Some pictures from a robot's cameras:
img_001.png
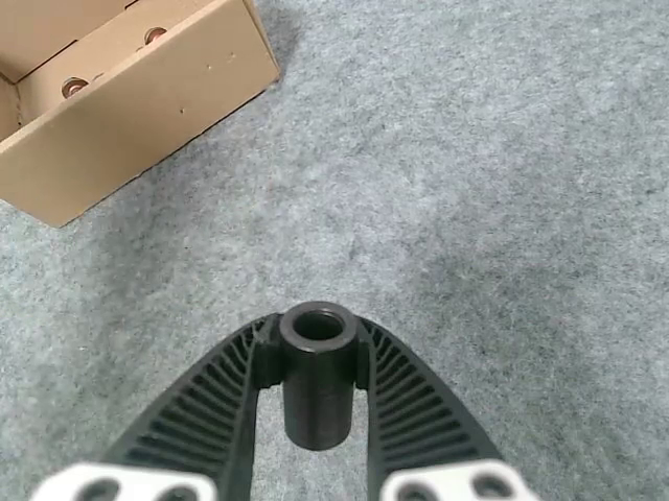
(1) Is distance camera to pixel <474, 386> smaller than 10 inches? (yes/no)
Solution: Yes
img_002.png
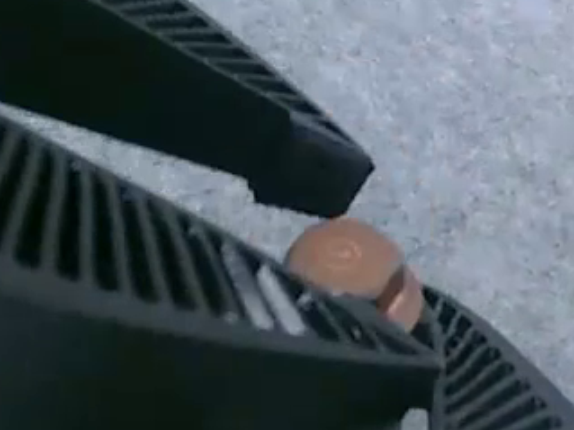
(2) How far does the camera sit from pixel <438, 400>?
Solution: 4.0 inches
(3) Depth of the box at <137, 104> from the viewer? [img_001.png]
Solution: 11.2 inches
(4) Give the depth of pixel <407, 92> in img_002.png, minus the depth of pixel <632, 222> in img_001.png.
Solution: 5.9 inches
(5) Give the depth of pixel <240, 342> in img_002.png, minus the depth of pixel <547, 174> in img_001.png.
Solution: -6.5 inches
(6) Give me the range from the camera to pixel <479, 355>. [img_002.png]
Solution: 4.3 inches
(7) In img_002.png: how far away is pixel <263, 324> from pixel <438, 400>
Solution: 1.1 inches
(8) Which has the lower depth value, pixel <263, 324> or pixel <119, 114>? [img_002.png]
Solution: Pixel <263, 324>
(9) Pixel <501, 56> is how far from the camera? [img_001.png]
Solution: 11.3 inches
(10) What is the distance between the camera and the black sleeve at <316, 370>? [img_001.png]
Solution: 4.6 inches
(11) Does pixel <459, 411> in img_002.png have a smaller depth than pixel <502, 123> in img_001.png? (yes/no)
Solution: Yes
